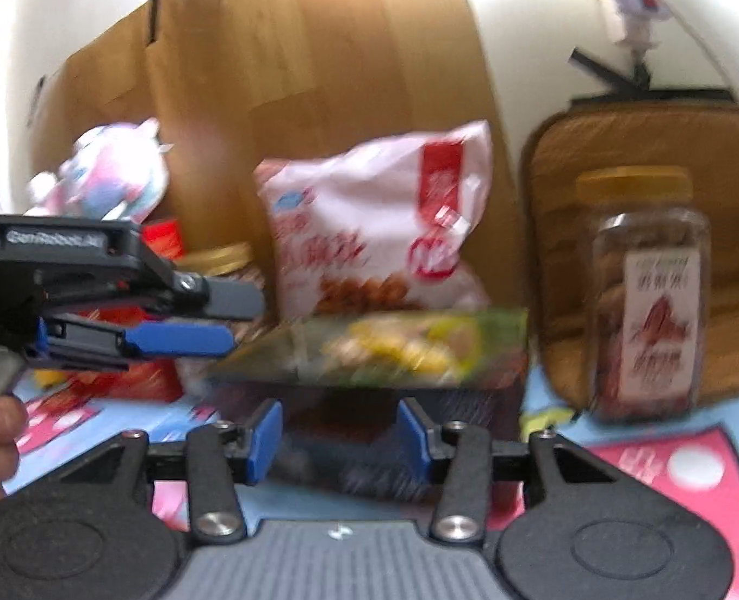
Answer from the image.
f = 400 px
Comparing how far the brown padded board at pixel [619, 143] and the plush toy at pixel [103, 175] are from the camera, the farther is the plush toy.
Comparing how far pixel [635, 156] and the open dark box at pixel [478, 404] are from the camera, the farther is pixel [635, 156].
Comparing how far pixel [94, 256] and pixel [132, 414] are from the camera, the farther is pixel [132, 414].
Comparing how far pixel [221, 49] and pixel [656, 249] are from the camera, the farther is pixel [221, 49].
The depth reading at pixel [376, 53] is 366 mm.
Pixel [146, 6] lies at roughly 407 mm from the camera.
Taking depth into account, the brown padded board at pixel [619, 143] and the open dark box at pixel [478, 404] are 307 mm apart.
